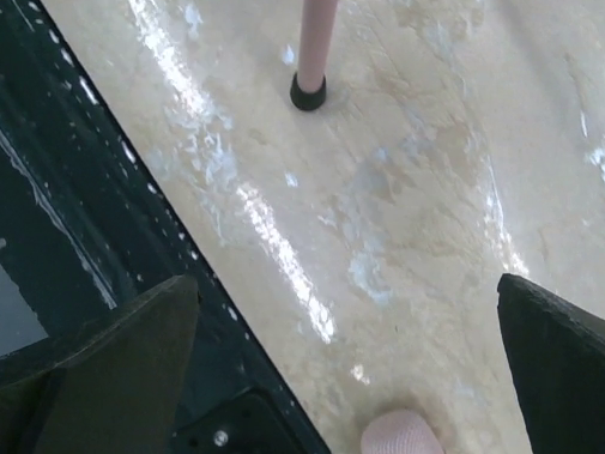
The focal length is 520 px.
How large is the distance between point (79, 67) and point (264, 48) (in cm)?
11.2

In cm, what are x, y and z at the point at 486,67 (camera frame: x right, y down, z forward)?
(10.1, -8.7, 27.6)

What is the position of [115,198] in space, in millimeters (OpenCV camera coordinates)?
(-112, -17, 325)

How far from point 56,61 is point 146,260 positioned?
0.129 meters

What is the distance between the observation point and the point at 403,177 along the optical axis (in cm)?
29.4

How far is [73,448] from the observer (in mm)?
86

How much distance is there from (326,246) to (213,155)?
86 millimetres

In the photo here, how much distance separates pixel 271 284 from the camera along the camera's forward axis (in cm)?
31.9

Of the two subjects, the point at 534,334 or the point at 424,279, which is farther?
the point at 424,279

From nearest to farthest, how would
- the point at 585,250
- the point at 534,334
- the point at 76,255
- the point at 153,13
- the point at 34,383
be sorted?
the point at 34,383 → the point at 534,334 → the point at 585,250 → the point at 153,13 → the point at 76,255

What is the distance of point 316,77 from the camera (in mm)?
253

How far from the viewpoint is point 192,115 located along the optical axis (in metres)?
0.312

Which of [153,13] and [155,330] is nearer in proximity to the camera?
[155,330]

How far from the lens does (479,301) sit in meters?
0.296

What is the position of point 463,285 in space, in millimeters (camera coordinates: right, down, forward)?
(94, 34, 297)

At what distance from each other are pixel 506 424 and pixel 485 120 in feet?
0.596

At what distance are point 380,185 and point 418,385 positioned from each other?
0.124m

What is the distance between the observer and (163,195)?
322 millimetres

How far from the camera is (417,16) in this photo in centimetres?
27.9

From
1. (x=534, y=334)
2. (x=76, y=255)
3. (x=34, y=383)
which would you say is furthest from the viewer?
(x=76, y=255)

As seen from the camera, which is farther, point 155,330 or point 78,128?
point 78,128

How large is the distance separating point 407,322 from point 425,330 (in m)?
0.011

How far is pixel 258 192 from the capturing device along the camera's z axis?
0.311 meters
